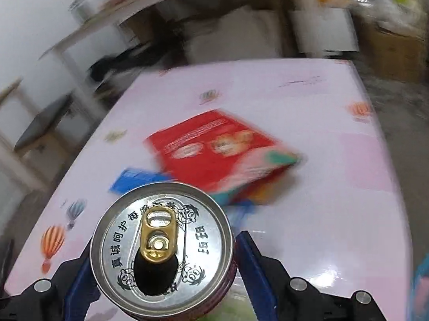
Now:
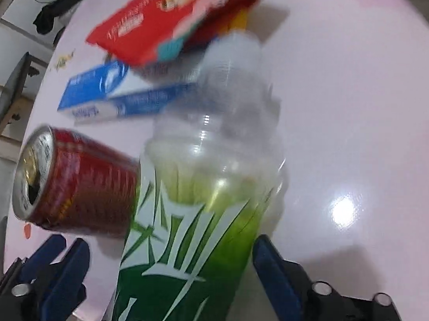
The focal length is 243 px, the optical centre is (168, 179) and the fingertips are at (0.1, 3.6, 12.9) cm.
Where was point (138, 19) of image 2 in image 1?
[193, 148]
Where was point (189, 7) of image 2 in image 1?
[235, 161]
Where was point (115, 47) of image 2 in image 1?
[171, 165]
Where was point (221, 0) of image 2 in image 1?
[261, 173]
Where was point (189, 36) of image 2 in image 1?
[234, 196]
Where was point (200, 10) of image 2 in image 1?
[245, 177]
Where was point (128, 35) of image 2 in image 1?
[183, 159]
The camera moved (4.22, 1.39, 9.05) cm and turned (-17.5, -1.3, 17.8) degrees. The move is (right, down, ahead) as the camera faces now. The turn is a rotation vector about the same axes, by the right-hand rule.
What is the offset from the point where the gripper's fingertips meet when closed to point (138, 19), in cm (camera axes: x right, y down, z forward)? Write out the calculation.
Match in image 1: (193, 148)
Lens distortion: too large to triangulate
Depth by eye ≈ 19.8 cm
Right of the camera ≈ -2.9 cm
Down from the camera ≈ -15.6 cm
From the fingertips = (right, down, depth) − fingertips = (-2.9, -15.6, 19.8) − (0.1, 3.6, 12.9) = (-3.0, -19.2, 6.9) cm
If I closed now, would that point be between the fingertips? no
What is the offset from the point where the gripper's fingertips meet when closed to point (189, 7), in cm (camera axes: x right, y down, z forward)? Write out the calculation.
Match in image 1: (235, 161)
Lens distortion: too large to triangulate
Depth by eye ≈ 15.4 cm
Right of the camera ≈ 1.7 cm
Down from the camera ≈ -13.4 cm
From the fingertips = (right, down, depth) − fingertips = (1.7, -13.4, 15.4) − (0.1, 3.6, 12.9) = (1.6, -17.0, 2.5) cm
If I closed now, would that point be between the fingertips? no
